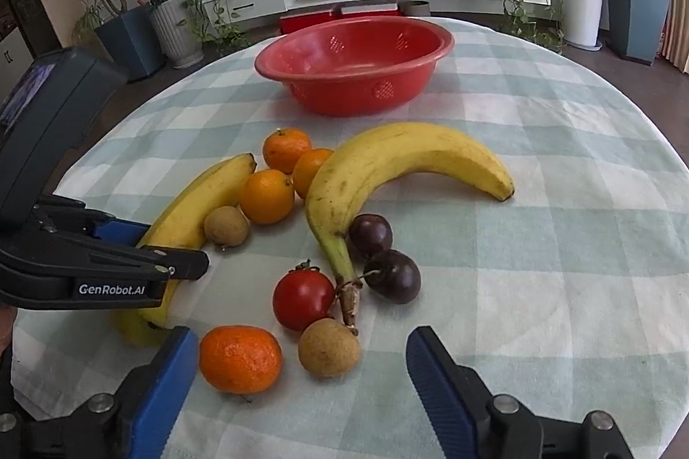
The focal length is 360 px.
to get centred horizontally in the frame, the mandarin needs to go right.
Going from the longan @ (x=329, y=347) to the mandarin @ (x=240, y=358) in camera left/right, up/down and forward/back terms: 38 millimeters left, 4 millimeters down and 5 millimeters back.
